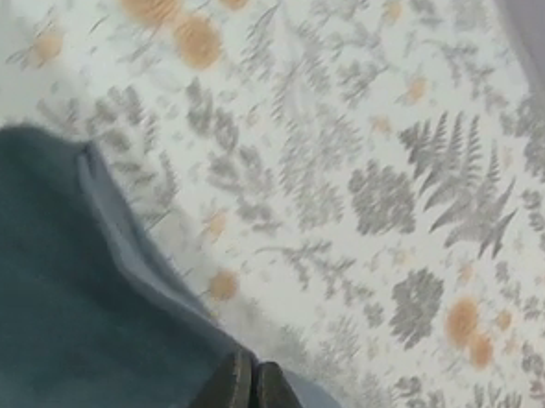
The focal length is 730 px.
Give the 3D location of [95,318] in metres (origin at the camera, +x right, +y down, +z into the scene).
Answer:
(-0.093, 0.060, 0.376)

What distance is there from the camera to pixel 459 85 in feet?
1.852

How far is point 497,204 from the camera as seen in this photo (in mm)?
605

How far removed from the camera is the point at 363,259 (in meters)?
0.515

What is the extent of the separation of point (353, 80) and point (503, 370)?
0.983 feet

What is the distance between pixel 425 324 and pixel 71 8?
34.4 cm

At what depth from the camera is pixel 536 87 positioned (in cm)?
62.5

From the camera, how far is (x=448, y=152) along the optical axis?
56.2 centimetres

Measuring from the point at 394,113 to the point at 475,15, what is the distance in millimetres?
114

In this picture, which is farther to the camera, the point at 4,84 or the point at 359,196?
the point at 359,196

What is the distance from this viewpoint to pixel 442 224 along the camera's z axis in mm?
563

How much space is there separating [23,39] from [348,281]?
0.264 metres

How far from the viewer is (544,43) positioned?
24.35 inches

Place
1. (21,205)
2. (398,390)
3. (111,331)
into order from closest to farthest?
(21,205) < (111,331) < (398,390)

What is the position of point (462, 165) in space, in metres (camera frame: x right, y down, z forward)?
(0.147, -0.029, 0.573)

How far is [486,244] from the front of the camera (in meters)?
0.598

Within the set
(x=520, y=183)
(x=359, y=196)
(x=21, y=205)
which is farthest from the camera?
(x=520, y=183)

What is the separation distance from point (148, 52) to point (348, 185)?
0.168 meters

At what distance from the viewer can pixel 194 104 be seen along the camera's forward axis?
42.5 cm

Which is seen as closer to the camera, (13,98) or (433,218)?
(13,98)

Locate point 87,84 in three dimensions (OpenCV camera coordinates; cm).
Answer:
(-9.6, -6.2, 38.5)

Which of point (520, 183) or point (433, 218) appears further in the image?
point (520, 183)

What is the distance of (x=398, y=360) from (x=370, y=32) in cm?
23.9
